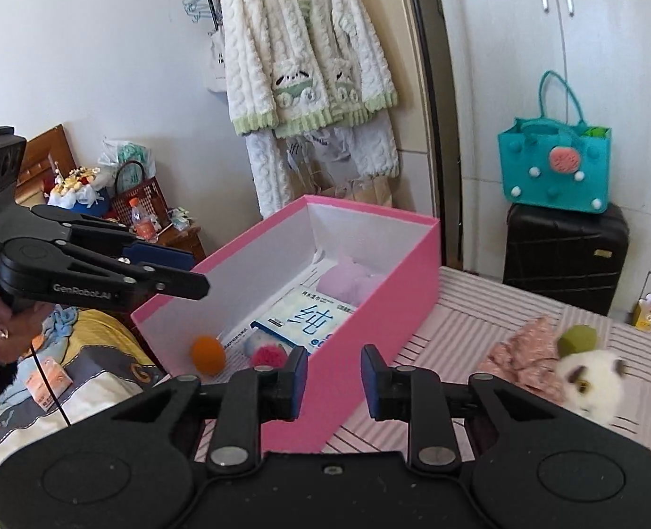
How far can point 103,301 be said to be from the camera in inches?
6.43

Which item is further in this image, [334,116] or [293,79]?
[334,116]

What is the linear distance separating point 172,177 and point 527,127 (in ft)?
4.46

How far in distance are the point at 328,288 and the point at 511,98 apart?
0.85 meters

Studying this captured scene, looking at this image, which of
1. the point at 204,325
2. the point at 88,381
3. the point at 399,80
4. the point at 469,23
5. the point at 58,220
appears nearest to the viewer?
the point at 58,220

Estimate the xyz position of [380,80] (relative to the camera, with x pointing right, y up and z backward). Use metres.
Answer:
(0.181, 0.613, -1.052)

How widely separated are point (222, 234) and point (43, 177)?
90.5 cm

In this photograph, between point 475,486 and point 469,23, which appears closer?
point 475,486

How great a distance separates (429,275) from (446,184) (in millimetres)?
1092

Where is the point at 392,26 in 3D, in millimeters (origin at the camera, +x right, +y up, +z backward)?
(231, 845, -1026)

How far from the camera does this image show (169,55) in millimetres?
1205

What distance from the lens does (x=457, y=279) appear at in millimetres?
448

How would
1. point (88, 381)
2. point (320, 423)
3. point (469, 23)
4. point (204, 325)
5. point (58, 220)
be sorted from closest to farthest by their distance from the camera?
point (58, 220) → point (320, 423) → point (204, 325) → point (88, 381) → point (469, 23)

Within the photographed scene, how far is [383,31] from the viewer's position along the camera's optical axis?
1056 mm

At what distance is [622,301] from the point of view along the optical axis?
0.88m

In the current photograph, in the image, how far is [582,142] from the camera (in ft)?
2.07

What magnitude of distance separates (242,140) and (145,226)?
695 millimetres

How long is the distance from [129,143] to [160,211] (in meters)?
0.33

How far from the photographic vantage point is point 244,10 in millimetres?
797

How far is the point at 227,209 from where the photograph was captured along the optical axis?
1642 mm

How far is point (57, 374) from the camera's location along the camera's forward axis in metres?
0.69

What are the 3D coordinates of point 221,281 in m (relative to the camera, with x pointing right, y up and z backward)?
(-0.125, -0.020, -0.411)

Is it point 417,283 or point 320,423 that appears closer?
point 320,423
